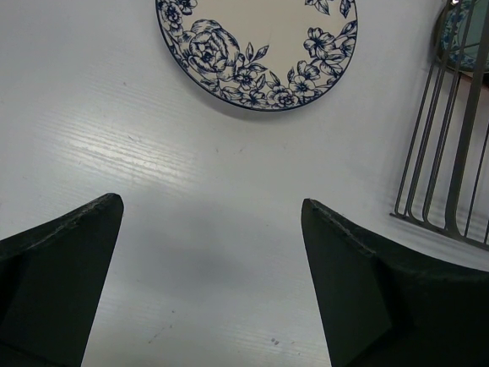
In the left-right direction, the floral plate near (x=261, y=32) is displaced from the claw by 0.045 meters to the right.
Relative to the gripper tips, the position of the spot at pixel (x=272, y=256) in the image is lower.
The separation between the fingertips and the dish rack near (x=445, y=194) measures 0.390 meters.
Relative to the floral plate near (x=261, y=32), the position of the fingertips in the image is lower.
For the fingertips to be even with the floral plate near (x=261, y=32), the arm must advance 0.255 meters.
